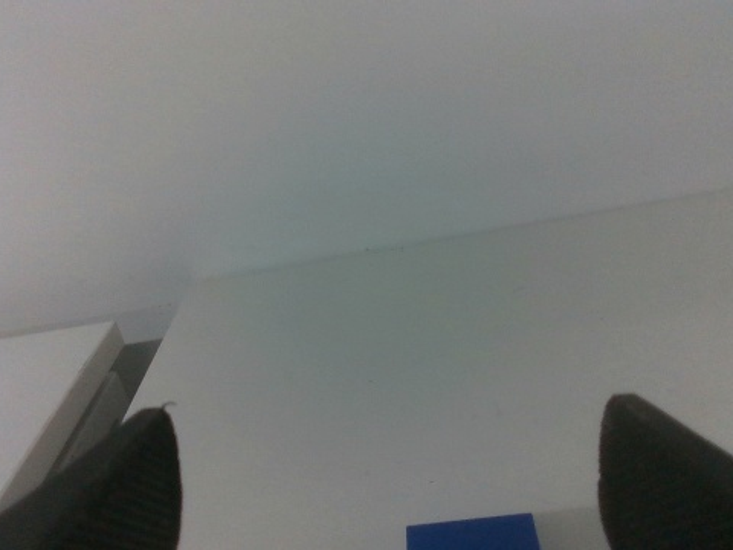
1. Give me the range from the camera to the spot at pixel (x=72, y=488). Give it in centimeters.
about 8.7 centimeters
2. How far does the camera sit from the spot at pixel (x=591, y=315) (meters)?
about 0.482 meters
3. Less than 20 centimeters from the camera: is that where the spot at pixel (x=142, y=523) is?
yes
